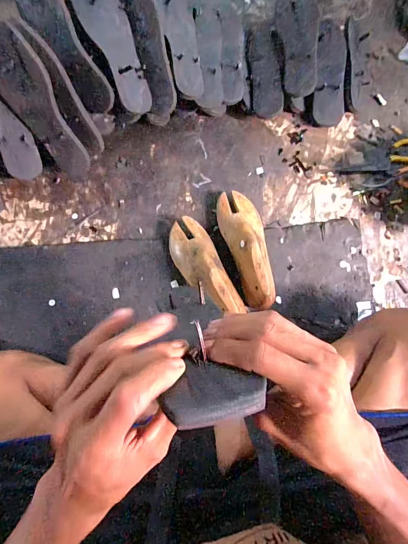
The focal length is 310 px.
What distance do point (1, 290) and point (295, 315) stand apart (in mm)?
559

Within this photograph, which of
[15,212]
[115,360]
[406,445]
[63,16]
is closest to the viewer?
[115,360]

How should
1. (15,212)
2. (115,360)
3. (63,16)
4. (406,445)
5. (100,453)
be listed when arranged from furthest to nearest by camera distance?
(15,212), (63,16), (406,445), (115,360), (100,453)

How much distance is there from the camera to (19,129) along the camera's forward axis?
0.552m

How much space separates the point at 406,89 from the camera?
0.699m

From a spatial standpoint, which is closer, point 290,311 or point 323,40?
point 290,311

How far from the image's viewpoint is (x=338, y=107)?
651 mm

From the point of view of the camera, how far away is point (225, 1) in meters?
0.658

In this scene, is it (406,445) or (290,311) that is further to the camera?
(290,311)

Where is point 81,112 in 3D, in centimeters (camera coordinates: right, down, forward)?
(-22.4, -29.3, 56.7)

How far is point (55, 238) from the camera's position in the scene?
0.618 meters

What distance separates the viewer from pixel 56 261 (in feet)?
1.984

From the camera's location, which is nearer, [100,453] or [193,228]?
[100,453]

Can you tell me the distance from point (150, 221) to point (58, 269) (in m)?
0.203

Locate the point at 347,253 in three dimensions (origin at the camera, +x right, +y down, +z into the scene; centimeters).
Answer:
(27.4, -3.6, 58.7)

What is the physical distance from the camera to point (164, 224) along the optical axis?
62.2cm

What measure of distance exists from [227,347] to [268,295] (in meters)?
0.297

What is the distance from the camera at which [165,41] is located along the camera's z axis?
568 millimetres

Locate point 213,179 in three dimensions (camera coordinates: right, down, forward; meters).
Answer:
(0.019, -0.191, 0.639)

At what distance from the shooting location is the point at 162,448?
0.233 meters

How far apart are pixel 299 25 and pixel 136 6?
1.088 ft

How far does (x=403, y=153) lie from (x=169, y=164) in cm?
48.8

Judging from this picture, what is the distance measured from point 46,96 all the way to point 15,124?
0.080 metres
